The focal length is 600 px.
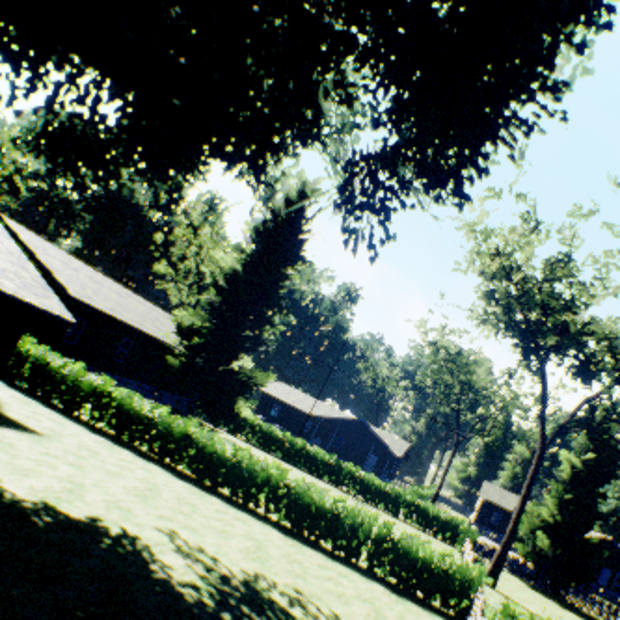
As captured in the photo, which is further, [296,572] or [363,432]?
[363,432]

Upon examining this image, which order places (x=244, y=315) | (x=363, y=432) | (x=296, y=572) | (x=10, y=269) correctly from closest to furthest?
(x=296, y=572) → (x=10, y=269) → (x=244, y=315) → (x=363, y=432)

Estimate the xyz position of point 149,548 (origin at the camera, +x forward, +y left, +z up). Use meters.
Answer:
(13.53, 3.58, -5.47)

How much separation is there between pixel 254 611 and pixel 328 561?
8.20m

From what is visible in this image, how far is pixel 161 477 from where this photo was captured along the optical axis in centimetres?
2141

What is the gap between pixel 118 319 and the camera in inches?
1442

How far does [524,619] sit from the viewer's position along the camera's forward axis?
44.6ft

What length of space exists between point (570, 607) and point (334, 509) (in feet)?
89.0

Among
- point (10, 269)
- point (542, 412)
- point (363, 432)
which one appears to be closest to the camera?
point (10, 269)

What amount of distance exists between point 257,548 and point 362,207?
1045 cm

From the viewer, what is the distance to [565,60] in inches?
694

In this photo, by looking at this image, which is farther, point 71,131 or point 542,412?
point 542,412

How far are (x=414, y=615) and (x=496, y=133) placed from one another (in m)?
14.4

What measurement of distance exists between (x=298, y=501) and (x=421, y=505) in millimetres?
25756

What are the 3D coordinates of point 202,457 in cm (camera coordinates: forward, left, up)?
(2372, 416, -593)

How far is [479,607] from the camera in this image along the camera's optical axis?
17366mm

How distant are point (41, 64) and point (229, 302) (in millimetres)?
26547

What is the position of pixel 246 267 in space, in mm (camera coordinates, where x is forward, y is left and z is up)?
(44084, 4269, 2808)

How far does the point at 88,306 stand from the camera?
3593 centimetres

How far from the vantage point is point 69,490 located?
15260 millimetres

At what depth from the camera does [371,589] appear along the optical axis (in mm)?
18706

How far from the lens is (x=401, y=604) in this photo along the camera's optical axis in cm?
1848
